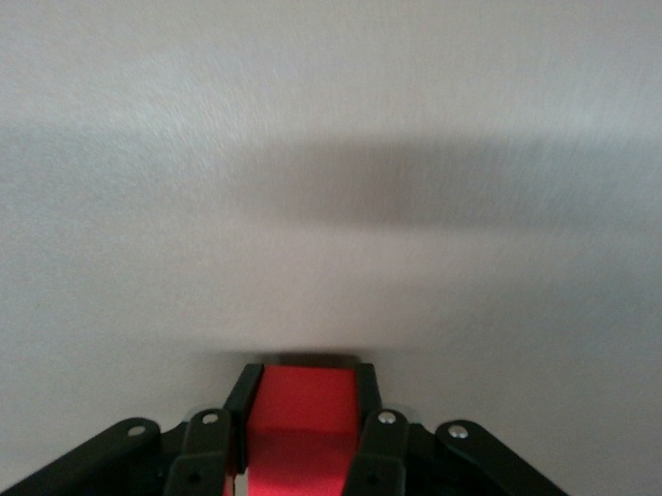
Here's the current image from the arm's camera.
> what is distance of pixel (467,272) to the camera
Around 5.9 inches.
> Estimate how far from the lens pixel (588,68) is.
Around 5.2 inches.
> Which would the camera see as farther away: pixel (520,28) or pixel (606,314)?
Pixel (606,314).
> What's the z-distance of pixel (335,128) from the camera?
Around 5.5 inches.
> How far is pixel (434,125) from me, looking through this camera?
Around 5.4 inches.
